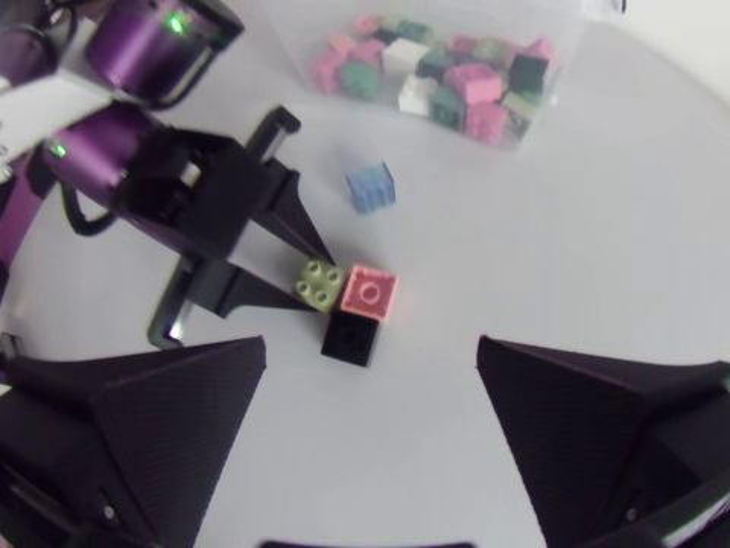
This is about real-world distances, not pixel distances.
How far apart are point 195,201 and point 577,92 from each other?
38.2 centimetres

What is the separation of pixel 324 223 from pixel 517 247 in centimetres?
15.4

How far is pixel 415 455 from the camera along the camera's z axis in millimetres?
212

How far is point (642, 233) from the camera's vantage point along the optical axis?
23.2 cm

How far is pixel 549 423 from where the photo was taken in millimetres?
63

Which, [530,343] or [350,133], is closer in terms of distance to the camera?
[530,343]

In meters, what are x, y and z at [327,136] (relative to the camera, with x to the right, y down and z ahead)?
(-0.036, -0.129, 0.306)

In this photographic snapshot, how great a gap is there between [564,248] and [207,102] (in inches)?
16.39

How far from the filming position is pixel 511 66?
17.9 centimetres

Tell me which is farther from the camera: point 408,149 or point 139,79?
point 408,149

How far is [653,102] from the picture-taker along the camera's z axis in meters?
0.273

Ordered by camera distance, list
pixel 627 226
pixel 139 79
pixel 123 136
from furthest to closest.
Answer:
pixel 627 226 → pixel 123 136 → pixel 139 79

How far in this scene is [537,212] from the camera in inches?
9.97

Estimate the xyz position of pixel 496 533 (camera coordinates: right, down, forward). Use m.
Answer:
(0.091, 0.187, 0.182)

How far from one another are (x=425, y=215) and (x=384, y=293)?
76mm

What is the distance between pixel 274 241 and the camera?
278 millimetres

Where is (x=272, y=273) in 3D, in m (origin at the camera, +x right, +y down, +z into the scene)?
(-0.073, 0.000, 0.270)

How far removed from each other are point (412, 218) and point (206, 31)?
0.199 metres

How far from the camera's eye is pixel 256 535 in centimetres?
20.4

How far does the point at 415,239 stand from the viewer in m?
0.261

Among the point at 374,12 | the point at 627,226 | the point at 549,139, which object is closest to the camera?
the point at 374,12

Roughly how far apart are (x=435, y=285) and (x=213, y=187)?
0.563ft

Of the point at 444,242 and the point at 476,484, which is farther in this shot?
the point at 444,242
